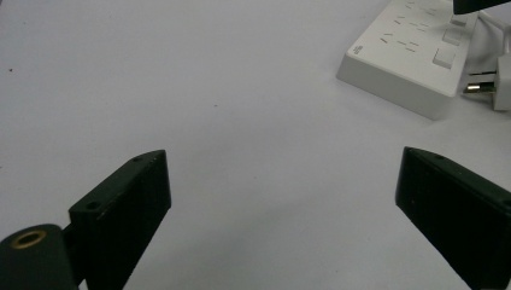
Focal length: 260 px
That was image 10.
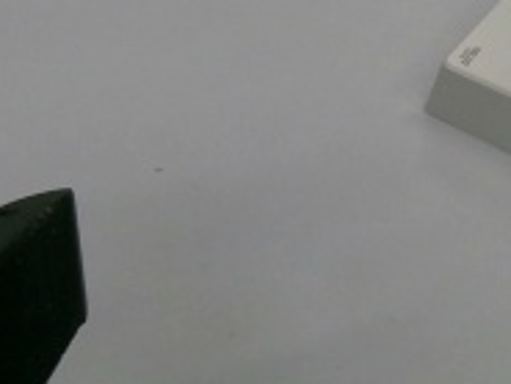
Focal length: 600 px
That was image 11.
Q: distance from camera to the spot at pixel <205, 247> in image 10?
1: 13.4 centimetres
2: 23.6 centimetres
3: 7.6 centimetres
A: 1
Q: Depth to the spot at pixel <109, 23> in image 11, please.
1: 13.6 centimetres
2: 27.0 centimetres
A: 2
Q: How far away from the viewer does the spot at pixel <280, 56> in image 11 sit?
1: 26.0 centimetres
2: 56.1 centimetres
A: 1
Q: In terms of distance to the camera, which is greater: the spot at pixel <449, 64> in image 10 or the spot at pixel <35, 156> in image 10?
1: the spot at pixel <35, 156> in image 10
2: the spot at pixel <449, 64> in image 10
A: 2
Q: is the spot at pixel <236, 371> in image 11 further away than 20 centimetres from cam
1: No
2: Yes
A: 1
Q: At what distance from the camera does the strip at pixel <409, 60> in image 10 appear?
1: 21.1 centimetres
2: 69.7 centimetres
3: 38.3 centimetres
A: 1
